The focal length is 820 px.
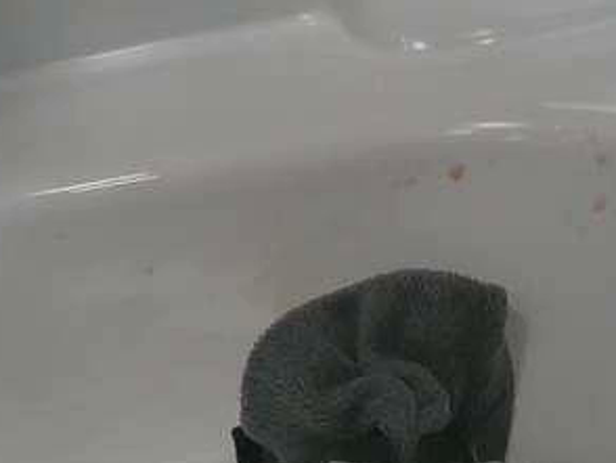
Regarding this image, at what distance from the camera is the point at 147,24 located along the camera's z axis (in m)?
0.320

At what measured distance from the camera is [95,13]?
1.046 feet

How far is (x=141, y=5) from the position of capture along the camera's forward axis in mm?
317

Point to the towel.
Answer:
(382, 376)

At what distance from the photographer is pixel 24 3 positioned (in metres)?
0.318
